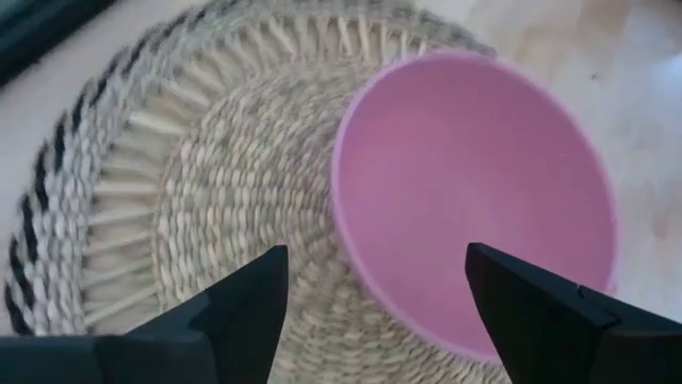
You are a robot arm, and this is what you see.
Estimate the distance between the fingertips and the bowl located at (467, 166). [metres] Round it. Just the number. 0.13
